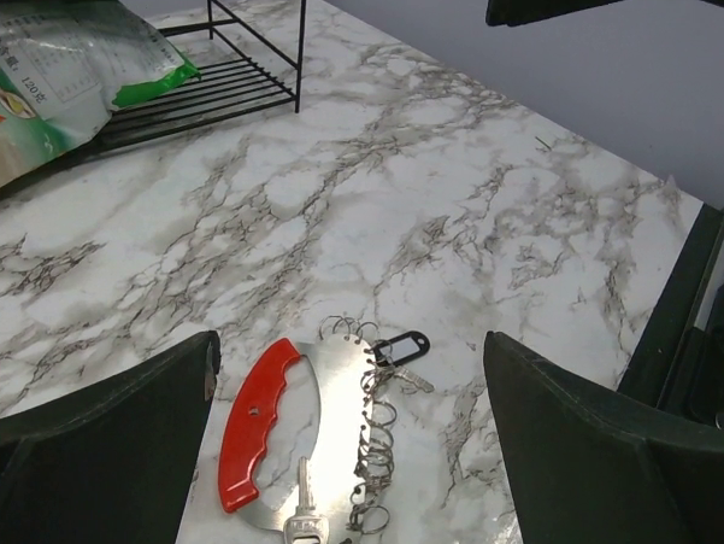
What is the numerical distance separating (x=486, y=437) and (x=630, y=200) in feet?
1.255

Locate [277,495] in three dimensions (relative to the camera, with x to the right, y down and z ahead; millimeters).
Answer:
(-49, 131, 272)

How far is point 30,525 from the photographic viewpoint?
0.224 feet

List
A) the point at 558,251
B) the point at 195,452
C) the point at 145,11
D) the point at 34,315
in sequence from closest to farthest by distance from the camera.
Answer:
the point at 195,452, the point at 34,315, the point at 558,251, the point at 145,11

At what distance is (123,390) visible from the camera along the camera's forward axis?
97mm

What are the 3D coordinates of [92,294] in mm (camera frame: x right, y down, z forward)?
(-194, 17, 341)

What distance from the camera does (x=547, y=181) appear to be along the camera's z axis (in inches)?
21.51

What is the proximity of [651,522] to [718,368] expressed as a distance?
16.58 inches

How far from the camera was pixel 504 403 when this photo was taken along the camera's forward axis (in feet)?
0.418

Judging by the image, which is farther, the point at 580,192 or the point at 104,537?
the point at 580,192

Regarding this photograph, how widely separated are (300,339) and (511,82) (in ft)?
1.821

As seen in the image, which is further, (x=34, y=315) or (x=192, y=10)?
(x=192, y=10)

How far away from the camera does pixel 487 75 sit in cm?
71.9

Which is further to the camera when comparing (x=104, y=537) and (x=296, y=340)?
(x=296, y=340)

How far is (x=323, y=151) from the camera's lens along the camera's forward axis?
1.664 ft

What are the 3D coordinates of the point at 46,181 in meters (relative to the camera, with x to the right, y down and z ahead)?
(-0.271, -0.077, 0.408)

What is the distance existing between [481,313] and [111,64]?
36.5cm

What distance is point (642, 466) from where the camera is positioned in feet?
0.207

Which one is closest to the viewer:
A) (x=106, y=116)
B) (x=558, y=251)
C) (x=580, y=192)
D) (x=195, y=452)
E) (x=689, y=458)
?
(x=689, y=458)

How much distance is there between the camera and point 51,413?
8.4 cm

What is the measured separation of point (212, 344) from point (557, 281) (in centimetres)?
36.8

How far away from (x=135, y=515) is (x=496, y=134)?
0.592m

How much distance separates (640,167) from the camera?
651 mm
